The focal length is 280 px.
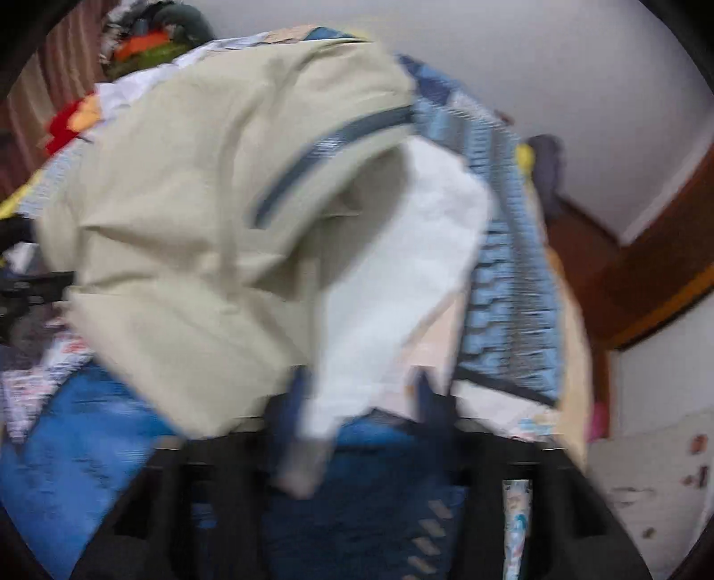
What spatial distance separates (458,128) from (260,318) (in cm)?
39.0

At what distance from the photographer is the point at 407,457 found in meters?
0.107

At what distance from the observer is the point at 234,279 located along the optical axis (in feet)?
0.422

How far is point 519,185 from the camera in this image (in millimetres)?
301

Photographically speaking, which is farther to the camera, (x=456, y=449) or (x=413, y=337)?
(x=413, y=337)

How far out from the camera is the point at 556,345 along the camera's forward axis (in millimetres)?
165

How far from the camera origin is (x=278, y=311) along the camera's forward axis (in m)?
0.131

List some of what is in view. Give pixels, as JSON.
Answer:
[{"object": "striped curtain", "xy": [58, 58]}]

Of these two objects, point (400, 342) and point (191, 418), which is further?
point (400, 342)

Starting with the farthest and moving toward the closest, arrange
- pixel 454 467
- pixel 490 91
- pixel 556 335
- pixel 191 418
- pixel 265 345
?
pixel 490 91
pixel 556 335
pixel 265 345
pixel 191 418
pixel 454 467

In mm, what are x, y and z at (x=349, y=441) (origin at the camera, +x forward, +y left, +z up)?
(106, 4, -60)

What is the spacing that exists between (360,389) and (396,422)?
0.023 meters

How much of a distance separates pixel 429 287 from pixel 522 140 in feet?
5.251

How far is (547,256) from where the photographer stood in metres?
0.216

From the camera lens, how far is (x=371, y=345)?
130 millimetres

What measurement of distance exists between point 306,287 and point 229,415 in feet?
0.242

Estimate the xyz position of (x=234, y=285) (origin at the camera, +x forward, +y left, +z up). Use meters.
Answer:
(0.129, 0.064, 0.008)

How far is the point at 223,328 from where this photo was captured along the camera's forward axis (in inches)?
4.64
